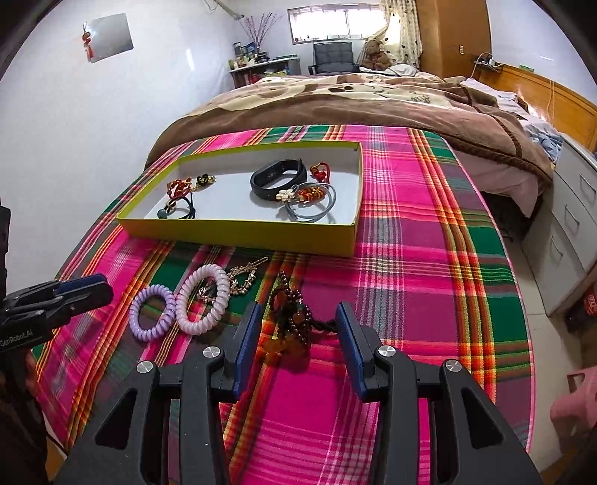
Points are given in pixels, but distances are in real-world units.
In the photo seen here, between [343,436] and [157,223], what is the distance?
0.767 feet

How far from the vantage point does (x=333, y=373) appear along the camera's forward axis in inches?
4.63

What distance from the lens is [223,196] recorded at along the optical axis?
10.15 inches

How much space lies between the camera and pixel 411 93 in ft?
2.60

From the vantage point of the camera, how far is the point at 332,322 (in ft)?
0.45

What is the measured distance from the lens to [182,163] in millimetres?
318

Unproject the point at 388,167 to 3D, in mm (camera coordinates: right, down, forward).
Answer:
(114, -103, 256)

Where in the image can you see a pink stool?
[578, 396]

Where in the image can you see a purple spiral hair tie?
(152,312)

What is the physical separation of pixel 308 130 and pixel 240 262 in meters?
0.30

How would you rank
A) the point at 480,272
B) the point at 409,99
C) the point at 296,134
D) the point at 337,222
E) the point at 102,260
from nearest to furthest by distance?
the point at 480,272 → the point at 337,222 → the point at 102,260 → the point at 296,134 → the point at 409,99

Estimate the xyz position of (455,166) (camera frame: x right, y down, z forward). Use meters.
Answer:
(0.216, -0.114, 0.244)

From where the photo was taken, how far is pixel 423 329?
0.12 m

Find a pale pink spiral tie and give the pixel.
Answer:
(203, 299)

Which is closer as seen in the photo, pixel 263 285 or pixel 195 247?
pixel 263 285

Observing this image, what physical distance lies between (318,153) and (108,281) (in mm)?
296

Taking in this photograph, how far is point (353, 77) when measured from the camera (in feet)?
3.51

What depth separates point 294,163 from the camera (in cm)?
25.7

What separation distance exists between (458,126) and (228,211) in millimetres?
743

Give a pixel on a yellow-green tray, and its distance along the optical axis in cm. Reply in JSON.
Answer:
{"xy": [239, 233], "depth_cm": 18.0}

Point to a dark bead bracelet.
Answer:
[293,317]

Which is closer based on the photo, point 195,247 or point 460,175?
point 195,247

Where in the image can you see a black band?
[278,177]
